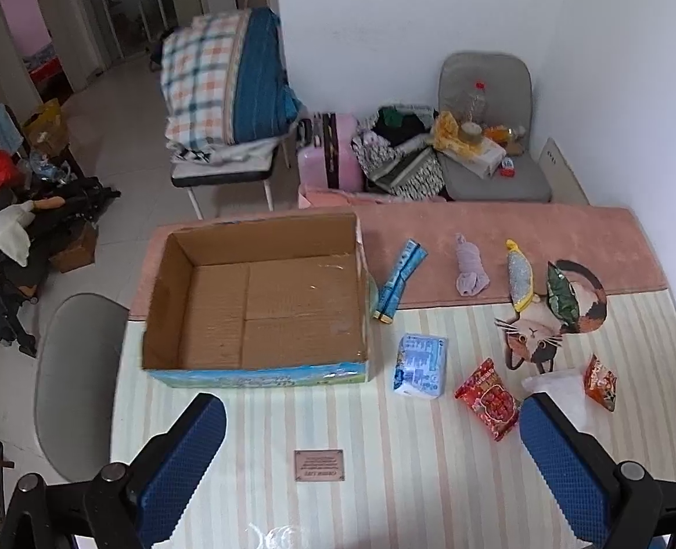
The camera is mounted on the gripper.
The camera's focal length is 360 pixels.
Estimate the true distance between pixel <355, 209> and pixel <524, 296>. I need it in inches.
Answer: 14 in
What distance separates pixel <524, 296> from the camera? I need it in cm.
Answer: 54 cm
